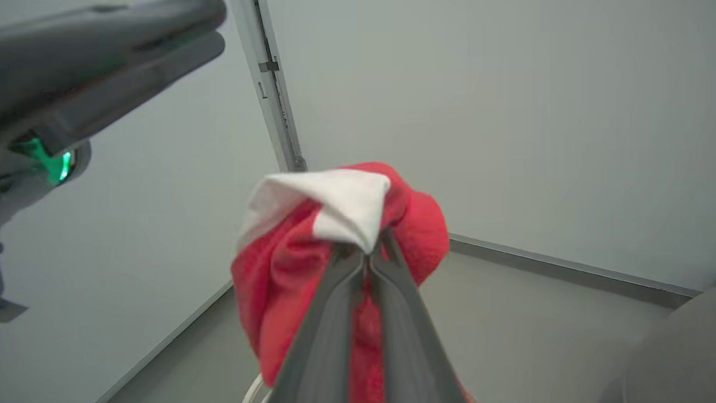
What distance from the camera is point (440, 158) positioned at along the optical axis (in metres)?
0.615

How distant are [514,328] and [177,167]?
729 mm

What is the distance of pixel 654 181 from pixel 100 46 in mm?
684

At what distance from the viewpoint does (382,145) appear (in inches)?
26.25

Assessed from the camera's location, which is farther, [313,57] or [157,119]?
[313,57]

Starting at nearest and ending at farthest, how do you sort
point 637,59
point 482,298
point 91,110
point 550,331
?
point 91,110 → point 637,59 → point 550,331 → point 482,298

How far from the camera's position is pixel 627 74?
1.320ft

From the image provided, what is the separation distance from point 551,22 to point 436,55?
17.9cm

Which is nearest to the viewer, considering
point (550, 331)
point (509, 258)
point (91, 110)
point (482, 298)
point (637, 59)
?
point (91, 110)

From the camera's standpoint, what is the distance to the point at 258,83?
2.073 feet

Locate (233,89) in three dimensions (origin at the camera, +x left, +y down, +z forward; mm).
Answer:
(259, -233, 579)

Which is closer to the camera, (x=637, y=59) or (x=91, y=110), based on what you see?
(x=91, y=110)

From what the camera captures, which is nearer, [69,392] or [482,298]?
[69,392]

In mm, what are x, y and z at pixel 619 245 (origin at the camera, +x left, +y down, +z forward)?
(-507, 85, 531)

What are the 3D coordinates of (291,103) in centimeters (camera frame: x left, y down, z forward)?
(17.1, -25.6, 72.5)

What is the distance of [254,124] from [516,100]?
0.538 m

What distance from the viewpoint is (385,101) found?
0.605 meters

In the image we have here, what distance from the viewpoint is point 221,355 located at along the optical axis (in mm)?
592

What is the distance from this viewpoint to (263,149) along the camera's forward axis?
679 millimetres

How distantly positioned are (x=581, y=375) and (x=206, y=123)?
0.832m

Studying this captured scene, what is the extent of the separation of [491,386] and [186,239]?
0.630 m

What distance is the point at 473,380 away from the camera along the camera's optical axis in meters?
0.497

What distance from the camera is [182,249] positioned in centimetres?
54.7
